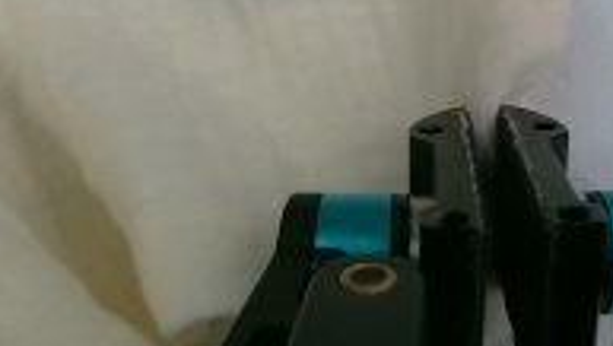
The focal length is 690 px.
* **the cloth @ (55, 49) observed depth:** 129 millimetres
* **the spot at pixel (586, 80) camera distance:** 112 millimetres
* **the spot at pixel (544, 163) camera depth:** 80 millimetres
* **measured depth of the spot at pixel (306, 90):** 120 millimetres
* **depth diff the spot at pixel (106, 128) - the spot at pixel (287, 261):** 42 millimetres
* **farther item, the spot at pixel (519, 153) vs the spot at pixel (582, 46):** the spot at pixel (582, 46)
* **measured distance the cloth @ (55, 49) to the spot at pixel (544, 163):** 90 millimetres
